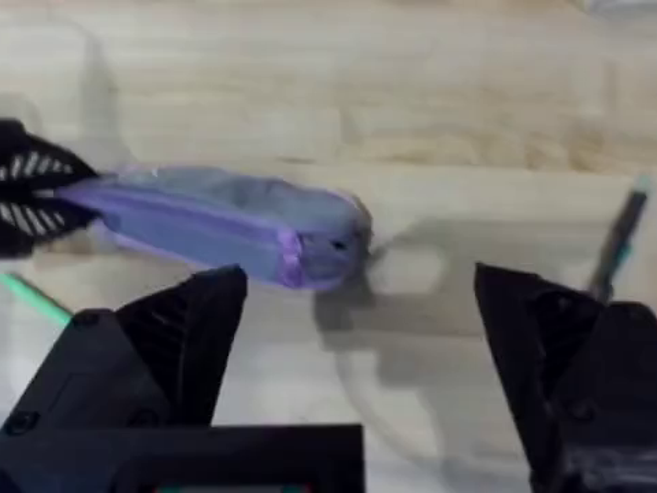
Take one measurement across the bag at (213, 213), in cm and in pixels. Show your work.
Physical size: about 6.7 cm
Endpoints: (202, 263), (224, 170)
Size in pixels = sqrt((224 - 202)^2 + (263 - 170)^2) = 96 px
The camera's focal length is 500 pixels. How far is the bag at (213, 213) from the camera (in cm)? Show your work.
Depth = focal length * physical size / size in pixels = 500 * 6.7 / 96 = 34.9 cm
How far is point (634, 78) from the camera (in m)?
0.39
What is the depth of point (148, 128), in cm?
42.9
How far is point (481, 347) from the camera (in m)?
0.39
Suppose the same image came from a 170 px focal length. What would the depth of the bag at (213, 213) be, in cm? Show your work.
Depth = focal length * physical size / size in pixels = 170 * 6.7 / 96 = 11.9 cm
